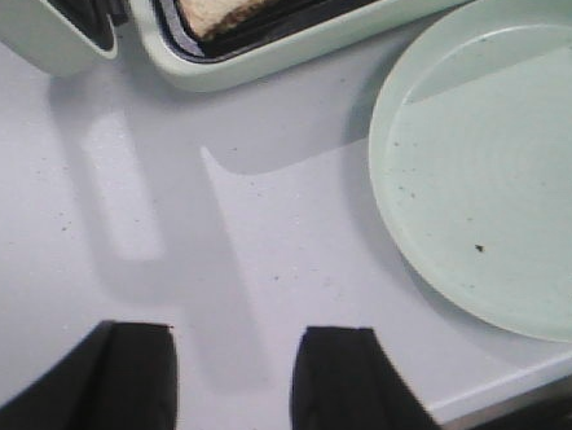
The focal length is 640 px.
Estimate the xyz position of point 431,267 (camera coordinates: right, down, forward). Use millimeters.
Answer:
(75, 27, 339)

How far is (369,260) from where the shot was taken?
349 millimetres

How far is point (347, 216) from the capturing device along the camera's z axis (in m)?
0.356

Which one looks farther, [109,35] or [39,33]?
[109,35]

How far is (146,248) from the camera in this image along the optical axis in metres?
0.358

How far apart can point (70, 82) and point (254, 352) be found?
0.200m

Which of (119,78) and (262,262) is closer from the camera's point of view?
(262,262)

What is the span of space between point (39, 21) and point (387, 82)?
187 mm

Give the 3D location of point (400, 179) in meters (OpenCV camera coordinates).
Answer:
(0.062, -0.019, 0.355)

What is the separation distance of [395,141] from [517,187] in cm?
6.7

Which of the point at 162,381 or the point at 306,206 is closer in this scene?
the point at 162,381

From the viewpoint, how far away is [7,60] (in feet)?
1.298

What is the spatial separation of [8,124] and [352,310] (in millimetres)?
235

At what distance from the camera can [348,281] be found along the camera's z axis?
347 millimetres

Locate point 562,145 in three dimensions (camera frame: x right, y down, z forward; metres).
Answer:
(0.146, -0.037, 0.354)

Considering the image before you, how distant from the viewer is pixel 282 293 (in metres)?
0.347

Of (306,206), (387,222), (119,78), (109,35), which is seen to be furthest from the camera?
(119,78)

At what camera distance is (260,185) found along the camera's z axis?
1.192 ft

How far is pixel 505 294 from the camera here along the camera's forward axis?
335 mm

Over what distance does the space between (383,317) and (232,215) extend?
10.0cm

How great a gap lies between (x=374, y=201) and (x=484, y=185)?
58 millimetres

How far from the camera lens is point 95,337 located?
0.340 ft

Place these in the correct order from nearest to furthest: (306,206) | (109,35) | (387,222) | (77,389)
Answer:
(77,389) → (109,35) → (387,222) → (306,206)
